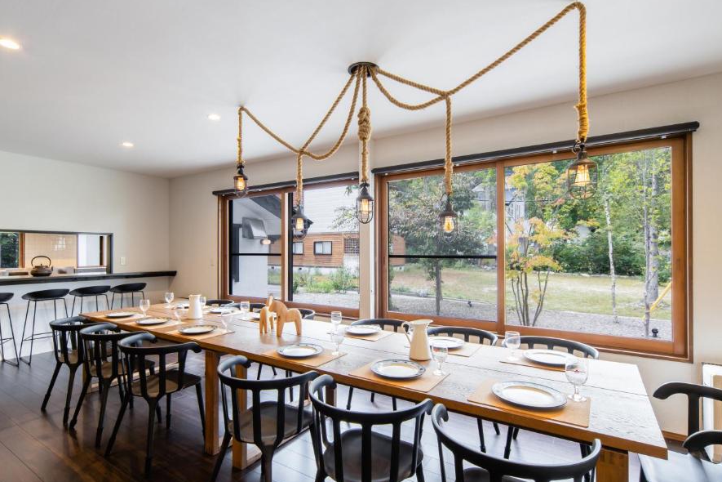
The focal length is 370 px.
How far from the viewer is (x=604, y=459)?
4.26 feet

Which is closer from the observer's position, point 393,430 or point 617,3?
point 393,430

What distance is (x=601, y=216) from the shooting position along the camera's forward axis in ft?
10.3

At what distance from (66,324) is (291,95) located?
2.57 metres

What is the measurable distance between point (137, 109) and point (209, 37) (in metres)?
1.50

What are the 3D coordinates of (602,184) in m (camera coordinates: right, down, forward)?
(2.00, -0.47, 3.14)

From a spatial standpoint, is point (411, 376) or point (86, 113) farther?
point (86, 113)

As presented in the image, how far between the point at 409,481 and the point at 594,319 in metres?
2.08

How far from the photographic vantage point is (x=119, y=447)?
2.50 meters

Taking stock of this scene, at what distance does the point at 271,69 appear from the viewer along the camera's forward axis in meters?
2.57

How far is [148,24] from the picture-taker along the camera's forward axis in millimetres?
2059

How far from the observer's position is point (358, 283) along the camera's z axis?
4.33m

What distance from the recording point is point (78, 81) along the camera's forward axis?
8.82ft

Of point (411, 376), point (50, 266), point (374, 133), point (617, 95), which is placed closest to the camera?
point (411, 376)

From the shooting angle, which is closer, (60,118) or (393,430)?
(393,430)

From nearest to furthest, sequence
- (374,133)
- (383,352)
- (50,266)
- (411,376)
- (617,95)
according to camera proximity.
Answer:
1. (411,376)
2. (383,352)
3. (617,95)
4. (374,133)
5. (50,266)

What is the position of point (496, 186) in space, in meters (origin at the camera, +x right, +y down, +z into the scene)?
(1.28, -0.51, 3.59)

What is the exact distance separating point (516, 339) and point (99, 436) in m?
2.85

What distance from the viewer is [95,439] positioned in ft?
8.51

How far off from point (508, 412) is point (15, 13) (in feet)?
10.1

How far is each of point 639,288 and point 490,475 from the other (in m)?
2.67

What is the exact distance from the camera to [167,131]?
3886 mm

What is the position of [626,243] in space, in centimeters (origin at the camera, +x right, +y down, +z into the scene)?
(213, 3, 304)
